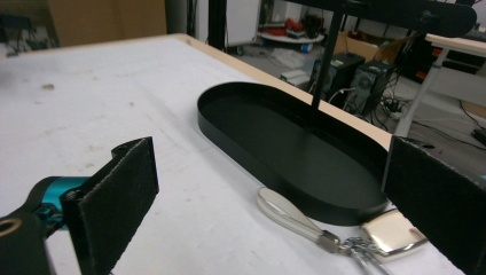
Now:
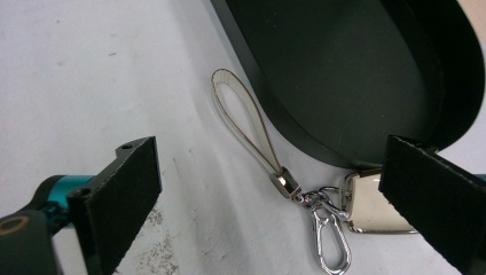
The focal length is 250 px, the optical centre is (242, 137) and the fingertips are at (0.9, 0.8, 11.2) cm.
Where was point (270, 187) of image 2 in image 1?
[320, 251]
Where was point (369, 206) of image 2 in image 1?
[385, 236]
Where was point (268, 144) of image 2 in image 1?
[307, 219]
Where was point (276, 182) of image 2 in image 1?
[323, 243]
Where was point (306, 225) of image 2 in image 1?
[356, 267]
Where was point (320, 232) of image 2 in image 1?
[367, 267]
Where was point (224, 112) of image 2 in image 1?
[273, 210]
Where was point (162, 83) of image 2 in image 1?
[225, 208]
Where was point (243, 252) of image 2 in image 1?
out of view
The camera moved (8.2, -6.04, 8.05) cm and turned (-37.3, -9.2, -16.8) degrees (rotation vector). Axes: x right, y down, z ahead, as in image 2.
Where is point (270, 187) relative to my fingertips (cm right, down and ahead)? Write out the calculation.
Same point in image 1: (320, 251)
Lens distortion: small
Corrected for the turn = (320, 251) rotated by (37.3, 9.2, 16.8) degrees = (345, 107)
Disparity in y = 107 - 187 = -80 px
Pixels from centre = 107 - 137 = -30 px
Depth = (focal length · move down - pixels from centre · move ahead) / disparity = (250 · (-6.04) - (-30) · 8.05) / (-80) = (-1510 - (-241.5)) / (-80) = -1268.5 / (-80) = 15.9 cm
Right of the camera = (x - centre x) · depth / focal length = (270 - 242) · 15.9 / 250 = 1.8 cm
Down from the camera = (y - centre y) · depth / focal length = (187 - 137) · 15.9 / 250 = 3.2 cm
Offset = (right, down, depth) - fingertips = (1.8, 3.2, 15.9) - (0.9, 0.8, 11.2) = (0.9, 2.4, 4.7) cm
Would the fingertips close on that exact spot? no
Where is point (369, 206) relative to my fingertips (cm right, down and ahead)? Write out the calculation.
Same point in image 1: (385, 236)
Lens distortion: small
Corrected for the turn = (385, 236) rotated by (37.3, 9.2, 16.8) degrees = (416, 114)
Disparity in y = 114 - 206 = -92 px
Pixels from centre = 114 - 137 = -23 px
Depth = (focal length · move down - pixels from centre · move ahead) / disparity = (250 · (-6.04) - (-23) · 8.05) / (-92) = (-1510 - (-185.15)) / (-92) = -1324.85 / (-92) = 14.4 cm
Right of the camera = (x - centre x) · depth / focal length = (369 - 242) · 14.4 / 250 = 7.3 cm
Down from the camera = (y - centre y) · depth / focal length = (206 - 137) · 14.4 / 250 = 4.0 cm
Offset = (right, down, depth) - fingertips = (7.3, 4.0, 14.4) - (0.9, 0.8, 11.2) = (6.4, 3.2, 3.2) cm
Would the fingertips close on that exact spot? no
